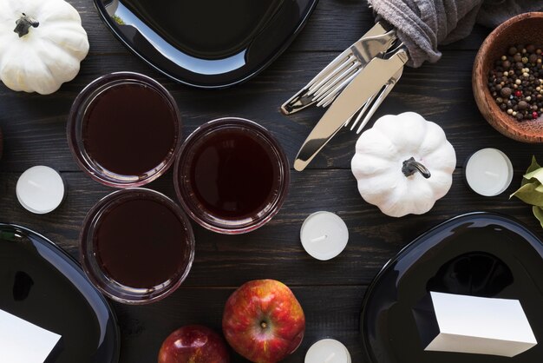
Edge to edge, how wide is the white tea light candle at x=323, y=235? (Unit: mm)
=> Just about 38 millimeters.
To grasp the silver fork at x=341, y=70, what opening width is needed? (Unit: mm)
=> Best guess: 21 millimeters.
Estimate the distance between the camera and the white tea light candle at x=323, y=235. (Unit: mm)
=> 673 millimeters, roughly.
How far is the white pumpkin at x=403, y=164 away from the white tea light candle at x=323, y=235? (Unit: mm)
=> About 87 millimeters, straight-line.
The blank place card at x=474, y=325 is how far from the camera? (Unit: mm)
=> Around 653 millimeters.
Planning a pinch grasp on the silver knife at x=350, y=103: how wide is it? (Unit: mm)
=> Close to 18 millimeters.
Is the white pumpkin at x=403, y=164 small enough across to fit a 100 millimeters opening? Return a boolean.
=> true
